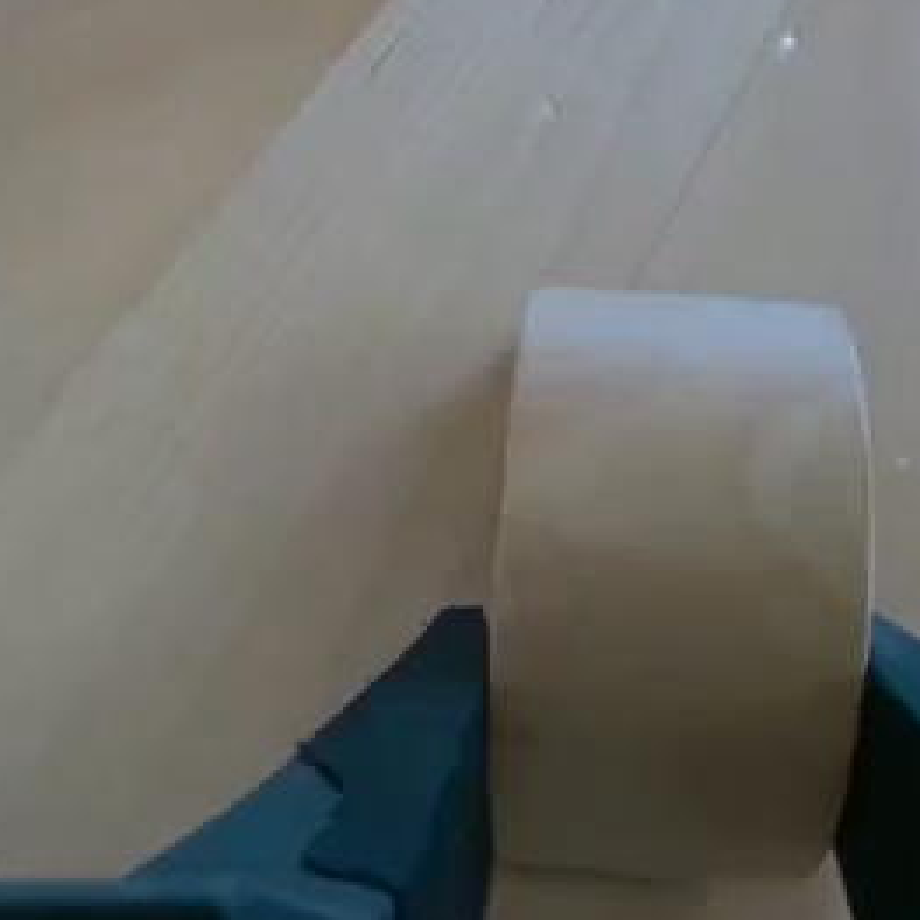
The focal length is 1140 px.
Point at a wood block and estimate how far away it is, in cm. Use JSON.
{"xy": [683, 585], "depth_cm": 9.0}
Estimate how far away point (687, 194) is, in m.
0.13
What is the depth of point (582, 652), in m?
0.09
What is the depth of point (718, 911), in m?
0.10
